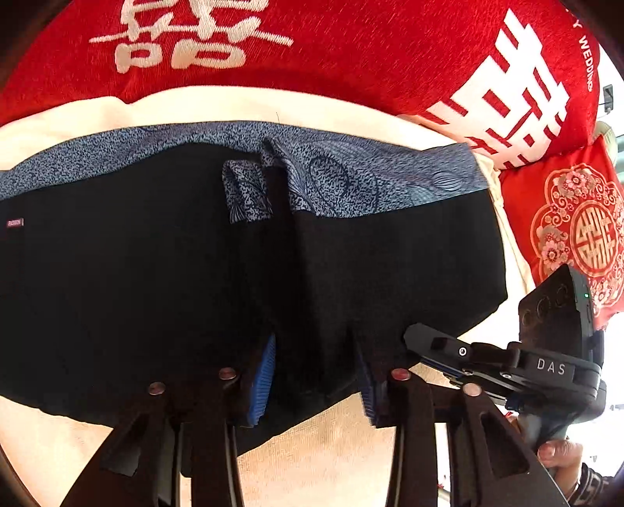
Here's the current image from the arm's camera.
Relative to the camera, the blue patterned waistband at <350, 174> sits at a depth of 14.4 centimeters.
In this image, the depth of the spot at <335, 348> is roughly 11.8 centimeters.
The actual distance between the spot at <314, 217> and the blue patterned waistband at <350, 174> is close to 4.2 centimeters.
